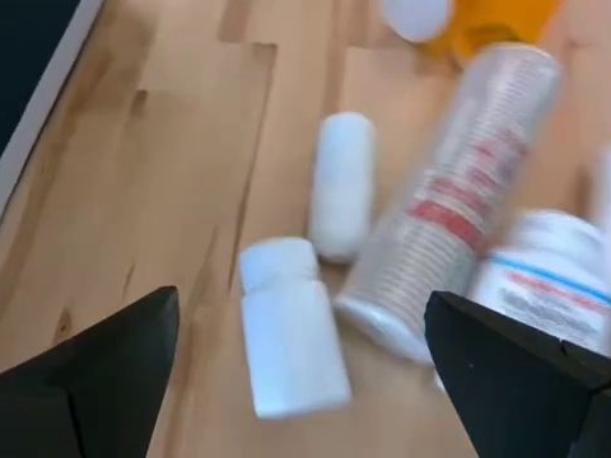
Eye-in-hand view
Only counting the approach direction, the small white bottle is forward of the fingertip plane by 5.8 cm.
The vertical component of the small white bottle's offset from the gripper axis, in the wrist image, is 4.5 cm down.
